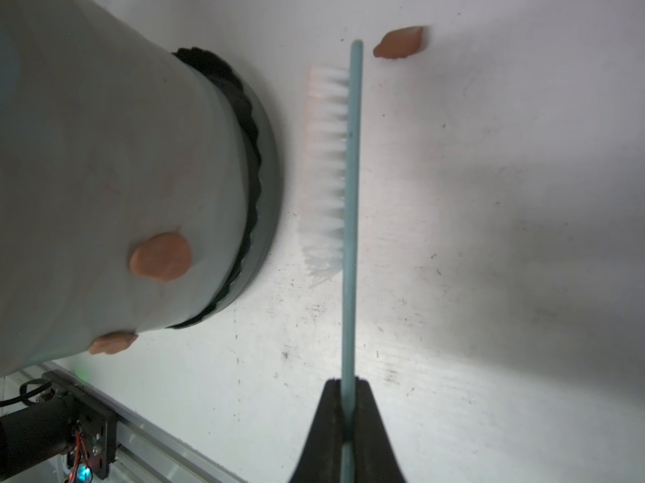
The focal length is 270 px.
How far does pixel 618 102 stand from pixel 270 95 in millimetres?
207

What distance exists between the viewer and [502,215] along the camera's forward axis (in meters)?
0.136

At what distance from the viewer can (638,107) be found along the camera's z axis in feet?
0.363

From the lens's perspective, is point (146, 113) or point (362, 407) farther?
point (146, 113)

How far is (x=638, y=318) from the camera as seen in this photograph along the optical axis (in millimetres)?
110

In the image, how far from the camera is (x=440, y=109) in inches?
5.99

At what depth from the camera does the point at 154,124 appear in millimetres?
141

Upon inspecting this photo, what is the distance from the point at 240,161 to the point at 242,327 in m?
0.124

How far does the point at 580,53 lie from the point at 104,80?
0.720 ft

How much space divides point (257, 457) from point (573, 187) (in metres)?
0.269

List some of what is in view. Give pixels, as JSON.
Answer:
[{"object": "brush", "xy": [350, 168]}]

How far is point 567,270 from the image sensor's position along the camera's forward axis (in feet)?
0.401

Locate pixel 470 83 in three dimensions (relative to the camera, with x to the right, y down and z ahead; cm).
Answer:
(8.2, -8.1, 14.4)

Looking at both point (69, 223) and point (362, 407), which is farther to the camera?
point (69, 223)

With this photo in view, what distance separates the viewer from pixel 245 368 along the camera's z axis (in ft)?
0.743

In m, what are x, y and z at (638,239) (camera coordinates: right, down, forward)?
(0.139, -0.001, 0.110)

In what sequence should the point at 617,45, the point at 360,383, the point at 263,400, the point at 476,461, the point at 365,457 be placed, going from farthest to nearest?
the point at 263,400 → the point at 476,461 → the point at 617,45 → the point at 360,383 → the point at 365,457

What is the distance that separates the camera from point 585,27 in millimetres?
120
